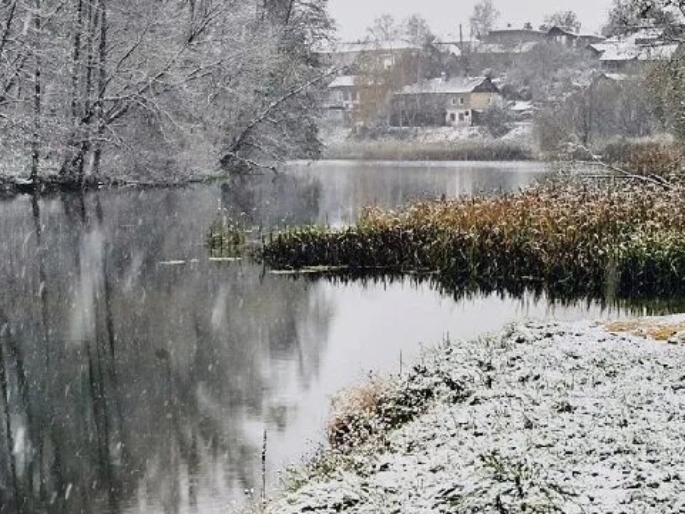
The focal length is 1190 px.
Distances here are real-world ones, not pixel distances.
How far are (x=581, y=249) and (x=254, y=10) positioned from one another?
99.2 feet

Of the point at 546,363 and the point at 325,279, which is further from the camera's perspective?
the point at 325,279

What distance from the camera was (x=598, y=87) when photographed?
66.2 meters

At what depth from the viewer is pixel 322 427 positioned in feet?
29.5

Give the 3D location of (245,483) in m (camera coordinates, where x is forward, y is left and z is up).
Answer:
(7.67, 0.62, -1.46)

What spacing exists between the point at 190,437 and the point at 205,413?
2.32 ft

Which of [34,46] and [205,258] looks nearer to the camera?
[205,258]

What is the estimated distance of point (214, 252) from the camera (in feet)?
65.0

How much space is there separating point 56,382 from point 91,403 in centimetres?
94

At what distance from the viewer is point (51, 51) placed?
35.0 metres

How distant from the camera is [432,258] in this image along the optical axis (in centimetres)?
1735

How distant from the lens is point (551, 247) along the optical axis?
15.9 meters

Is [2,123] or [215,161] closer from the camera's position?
[2,123]

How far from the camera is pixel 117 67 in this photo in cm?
3617

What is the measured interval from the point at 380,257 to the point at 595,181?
7.91m

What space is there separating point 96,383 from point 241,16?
3322cm

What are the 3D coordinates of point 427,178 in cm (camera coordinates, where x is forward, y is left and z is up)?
(4236, -305, 280)

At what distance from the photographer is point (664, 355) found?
25.5 feet

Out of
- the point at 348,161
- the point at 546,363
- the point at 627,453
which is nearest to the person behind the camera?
the point at 627,453

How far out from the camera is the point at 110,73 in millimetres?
35708

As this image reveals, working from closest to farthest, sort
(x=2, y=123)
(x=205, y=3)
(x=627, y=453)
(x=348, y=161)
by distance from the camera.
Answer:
(x=627, y=453) < (x=2, y=123) < (x=205, y=3) < (x=348, y=161)

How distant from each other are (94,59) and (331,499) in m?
31.3

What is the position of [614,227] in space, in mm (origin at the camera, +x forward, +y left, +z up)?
(16298, -3726, 411)
